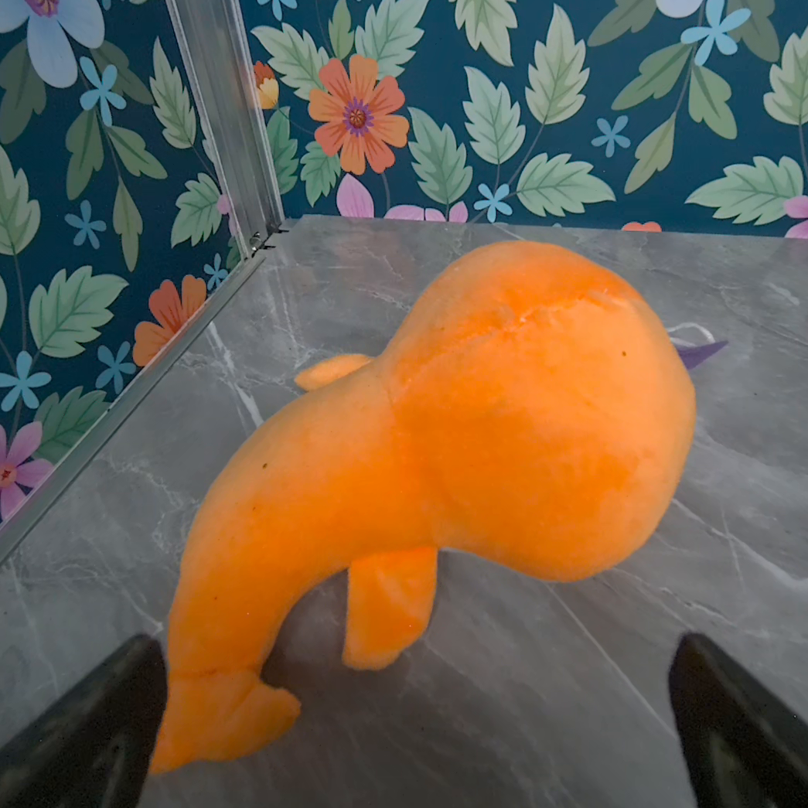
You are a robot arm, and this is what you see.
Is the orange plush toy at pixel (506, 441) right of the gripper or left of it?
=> right
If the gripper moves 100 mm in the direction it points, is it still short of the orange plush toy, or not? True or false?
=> false
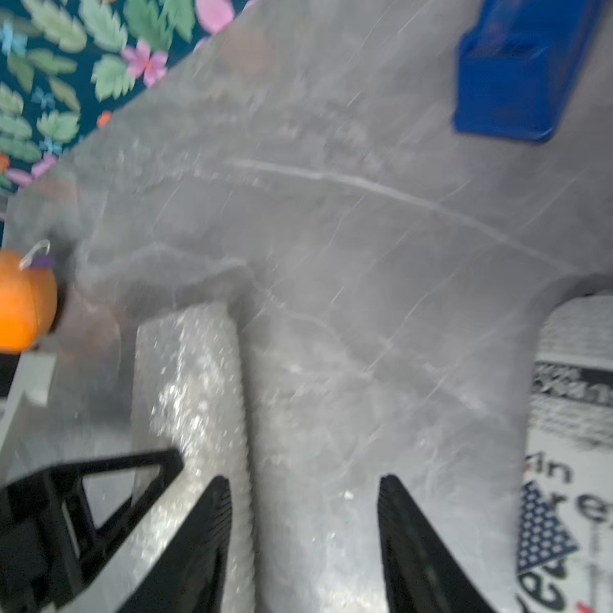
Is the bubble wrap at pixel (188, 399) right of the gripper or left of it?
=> left
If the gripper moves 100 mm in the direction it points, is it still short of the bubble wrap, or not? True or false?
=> true
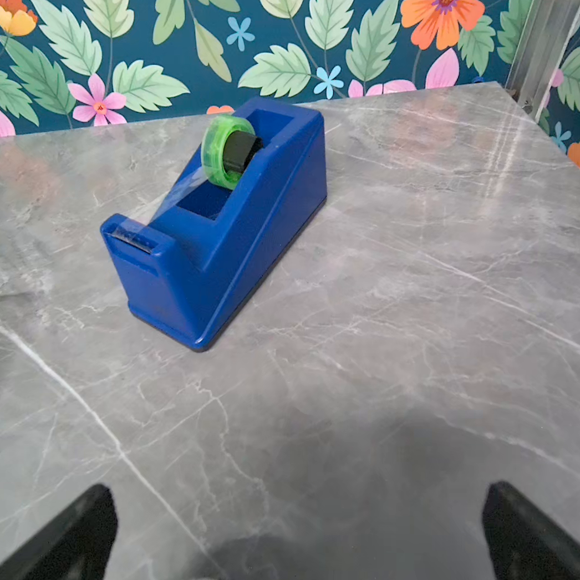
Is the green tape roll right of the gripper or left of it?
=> left
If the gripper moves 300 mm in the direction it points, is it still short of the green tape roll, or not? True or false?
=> false
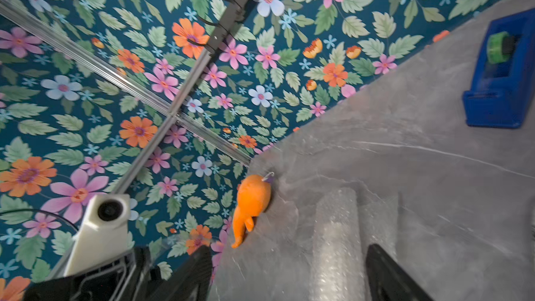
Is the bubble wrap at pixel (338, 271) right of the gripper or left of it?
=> right
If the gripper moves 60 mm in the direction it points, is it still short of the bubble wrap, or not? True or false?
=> true
